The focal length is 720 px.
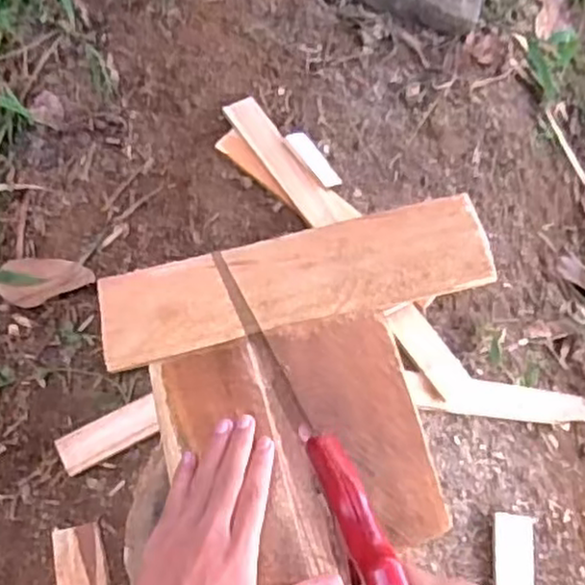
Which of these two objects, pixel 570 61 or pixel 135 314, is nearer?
pixel 135 314

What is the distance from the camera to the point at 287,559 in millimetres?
490

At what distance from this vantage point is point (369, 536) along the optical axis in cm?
34.0

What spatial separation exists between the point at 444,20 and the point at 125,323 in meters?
0.522

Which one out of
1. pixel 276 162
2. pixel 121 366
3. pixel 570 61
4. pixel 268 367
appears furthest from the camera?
pixel 570 61

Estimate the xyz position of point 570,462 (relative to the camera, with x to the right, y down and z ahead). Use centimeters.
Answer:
(31.4, 19.3, 79.7)

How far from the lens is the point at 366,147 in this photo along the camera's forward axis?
847 mm

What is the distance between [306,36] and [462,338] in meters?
0.397

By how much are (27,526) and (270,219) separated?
402 mm

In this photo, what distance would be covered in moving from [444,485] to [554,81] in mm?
608

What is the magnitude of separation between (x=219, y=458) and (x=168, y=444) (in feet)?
0.143

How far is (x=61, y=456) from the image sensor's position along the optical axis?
2.267ft

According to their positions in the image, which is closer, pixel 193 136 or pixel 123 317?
pixel 123 317

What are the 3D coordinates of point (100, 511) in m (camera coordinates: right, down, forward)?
(-0.182, 0.209, 0.667)

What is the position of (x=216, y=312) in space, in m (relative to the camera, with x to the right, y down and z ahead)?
(-0.077, 0.022, 0.736)

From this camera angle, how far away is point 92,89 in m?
0.845

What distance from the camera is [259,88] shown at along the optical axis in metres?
0.850

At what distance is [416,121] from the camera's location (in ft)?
2.852

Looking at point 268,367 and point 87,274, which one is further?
point 87,274

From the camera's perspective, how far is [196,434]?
524 millimetres

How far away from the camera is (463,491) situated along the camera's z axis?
696mm

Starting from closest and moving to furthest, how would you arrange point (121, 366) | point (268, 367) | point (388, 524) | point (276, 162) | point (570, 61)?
point (388, 524) → point (268, 367) → point (121, 366) → point (276, 162) → point (570, 61)

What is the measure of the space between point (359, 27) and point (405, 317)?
0.370 m
